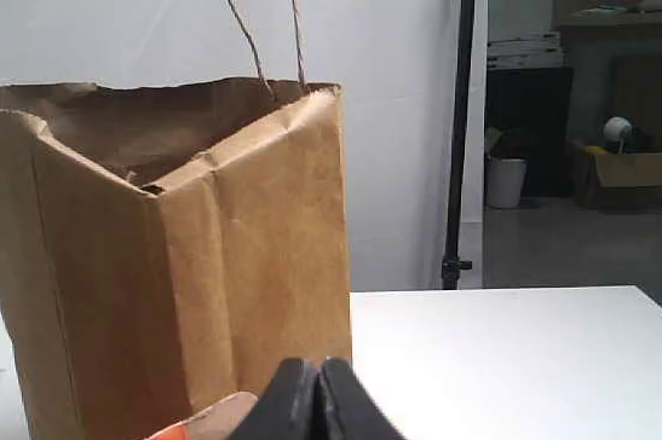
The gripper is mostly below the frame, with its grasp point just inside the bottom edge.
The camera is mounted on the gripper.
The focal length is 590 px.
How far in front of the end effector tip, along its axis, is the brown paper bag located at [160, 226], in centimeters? about 12.0 centimeters
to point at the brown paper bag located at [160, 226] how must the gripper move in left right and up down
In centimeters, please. left 5.6 centimeters, then up 0.8 centimeters
